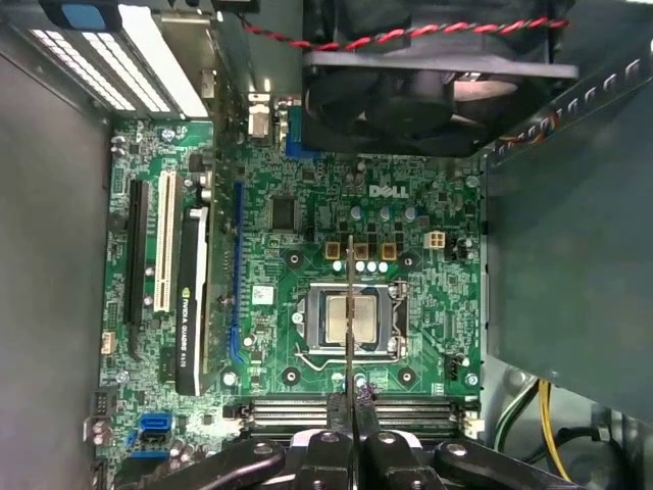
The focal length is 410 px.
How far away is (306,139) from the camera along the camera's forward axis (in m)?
0.200

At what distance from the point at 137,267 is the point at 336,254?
12.4 cm

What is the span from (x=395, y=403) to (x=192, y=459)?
13.0 cm

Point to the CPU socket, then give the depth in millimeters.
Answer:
[336,325], 257 millimeters

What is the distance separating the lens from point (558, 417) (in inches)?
10.98

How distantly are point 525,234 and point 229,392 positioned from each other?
20.4 cm

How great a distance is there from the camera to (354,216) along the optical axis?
26.0 centimetres

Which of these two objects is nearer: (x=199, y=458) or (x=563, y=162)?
(x=563, y=162)

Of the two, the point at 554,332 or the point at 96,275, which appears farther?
the point at 96,275

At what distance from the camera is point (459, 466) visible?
0.094 meters

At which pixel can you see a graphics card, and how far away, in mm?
(191,307), 188 mm

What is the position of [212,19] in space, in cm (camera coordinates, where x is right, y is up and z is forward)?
(-4.5, 9.1, 15.9)

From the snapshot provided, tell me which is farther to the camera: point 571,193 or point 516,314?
point 516,314

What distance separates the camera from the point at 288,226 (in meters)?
0.263

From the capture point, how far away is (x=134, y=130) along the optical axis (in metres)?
0.262

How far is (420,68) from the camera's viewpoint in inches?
4.94

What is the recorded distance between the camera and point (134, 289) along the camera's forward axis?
245mm

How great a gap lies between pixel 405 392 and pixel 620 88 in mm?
200

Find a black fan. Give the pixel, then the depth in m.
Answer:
(440, 82), 0.157 m

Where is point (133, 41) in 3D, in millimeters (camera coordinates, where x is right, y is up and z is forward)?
(-83, 91, 174)
